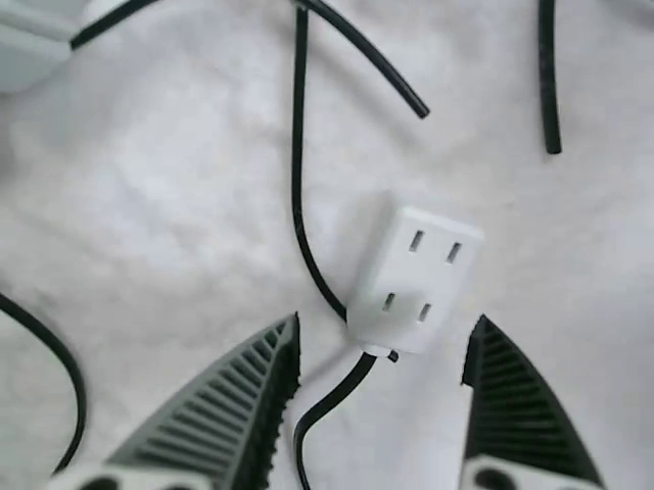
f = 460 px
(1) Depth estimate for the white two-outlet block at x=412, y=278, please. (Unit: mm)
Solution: That's 144 mm.
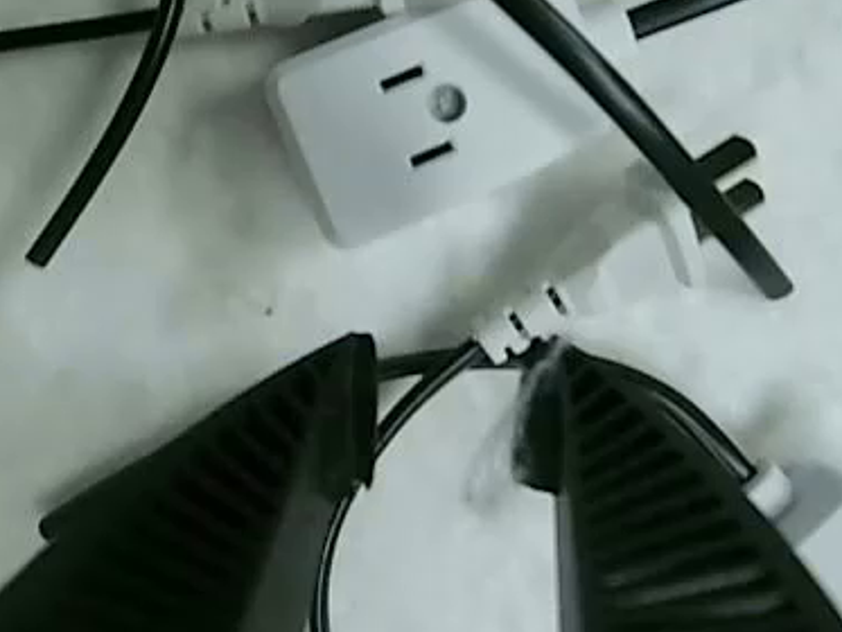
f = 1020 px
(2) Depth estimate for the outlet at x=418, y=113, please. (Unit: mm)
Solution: That's 147 mm.
